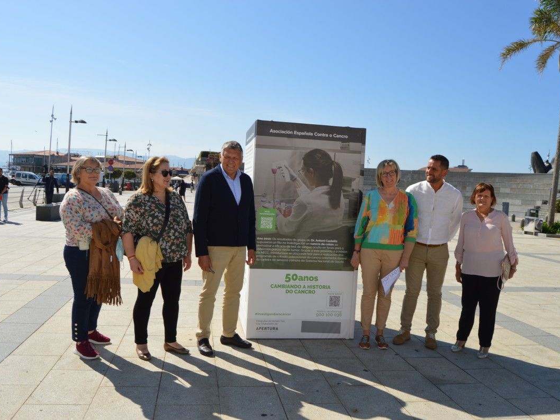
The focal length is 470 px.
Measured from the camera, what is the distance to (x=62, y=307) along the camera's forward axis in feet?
17.4

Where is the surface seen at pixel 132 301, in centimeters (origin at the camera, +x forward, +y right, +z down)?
(579, -183, 114)

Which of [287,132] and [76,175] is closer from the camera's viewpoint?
[76,175]

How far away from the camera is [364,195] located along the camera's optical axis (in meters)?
4.63

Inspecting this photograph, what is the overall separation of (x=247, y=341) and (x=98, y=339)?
137cm

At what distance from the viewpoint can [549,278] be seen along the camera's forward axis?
29.4 ft

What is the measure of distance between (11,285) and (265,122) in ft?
14.1

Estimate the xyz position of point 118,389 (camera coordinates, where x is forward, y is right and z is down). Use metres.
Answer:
(3.36, -1.16, 1.29)

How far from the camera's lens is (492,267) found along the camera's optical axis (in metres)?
4.37

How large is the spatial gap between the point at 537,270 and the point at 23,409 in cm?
996

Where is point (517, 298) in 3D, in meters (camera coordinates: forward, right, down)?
(7.07, 3.58, 1.33)

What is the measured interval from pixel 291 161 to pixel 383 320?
1.81m

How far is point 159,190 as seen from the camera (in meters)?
3.83

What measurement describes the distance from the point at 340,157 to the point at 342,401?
227cm

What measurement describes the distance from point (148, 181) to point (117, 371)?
1.52 metres

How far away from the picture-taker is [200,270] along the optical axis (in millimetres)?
8330

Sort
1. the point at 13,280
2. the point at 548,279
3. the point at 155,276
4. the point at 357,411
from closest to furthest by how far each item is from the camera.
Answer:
the point at 357,411 < the point at 155,276 < the point at 13,280 < the point at 548,279

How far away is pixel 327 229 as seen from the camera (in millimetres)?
4630

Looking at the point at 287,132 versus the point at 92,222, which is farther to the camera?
the point at 287,132

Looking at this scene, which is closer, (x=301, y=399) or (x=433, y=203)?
(x=301, y=399)

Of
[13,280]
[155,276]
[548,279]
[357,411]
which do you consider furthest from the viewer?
[548,279]

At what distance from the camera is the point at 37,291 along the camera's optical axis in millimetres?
5945

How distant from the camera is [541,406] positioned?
3.46 metres
